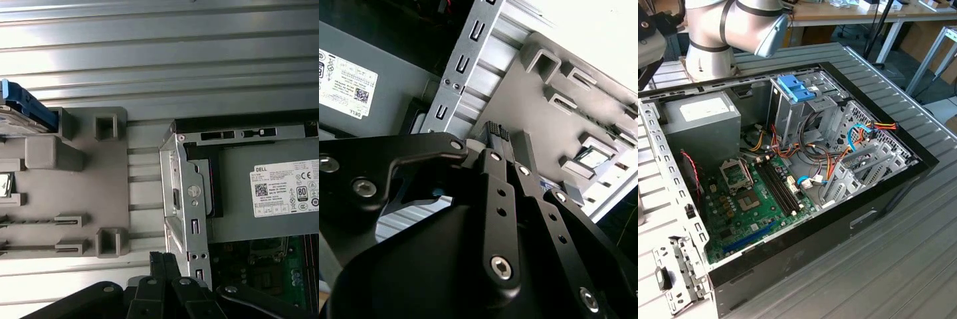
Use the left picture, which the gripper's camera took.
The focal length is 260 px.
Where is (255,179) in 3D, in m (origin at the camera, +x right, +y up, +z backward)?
(0.079, -0.017, -0.221)

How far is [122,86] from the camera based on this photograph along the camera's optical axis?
37.9cm

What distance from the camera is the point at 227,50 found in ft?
1.29

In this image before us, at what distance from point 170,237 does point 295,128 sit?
177 millimetres

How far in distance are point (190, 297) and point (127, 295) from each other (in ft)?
0.09

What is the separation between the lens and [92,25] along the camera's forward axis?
1.248 ft

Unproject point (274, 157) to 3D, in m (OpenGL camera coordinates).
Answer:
(0.096, 0.002, -0.224)

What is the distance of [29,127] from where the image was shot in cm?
29.2

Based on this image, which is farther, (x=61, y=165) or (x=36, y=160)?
(x=61, y=165)

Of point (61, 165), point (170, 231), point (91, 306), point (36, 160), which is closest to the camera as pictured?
point (91, 306)

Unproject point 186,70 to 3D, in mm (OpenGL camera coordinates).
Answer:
(40, 129, -387)

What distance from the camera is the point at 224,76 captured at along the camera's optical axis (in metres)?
0.39

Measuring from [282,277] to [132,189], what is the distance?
0.772ft

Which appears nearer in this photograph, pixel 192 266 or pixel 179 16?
pixel 192 266

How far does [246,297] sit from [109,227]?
0.921 ft

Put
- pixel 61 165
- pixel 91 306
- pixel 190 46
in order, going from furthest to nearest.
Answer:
pixel 190 46
pixel 61 165
pixel 91 306

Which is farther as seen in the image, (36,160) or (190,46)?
(190,46)

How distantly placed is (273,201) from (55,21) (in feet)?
1.24

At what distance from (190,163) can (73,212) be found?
0.728 feet

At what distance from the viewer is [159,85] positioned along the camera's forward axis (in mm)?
383

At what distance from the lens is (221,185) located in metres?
0.22

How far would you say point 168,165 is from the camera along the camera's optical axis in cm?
36.6

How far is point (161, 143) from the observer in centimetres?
37.7
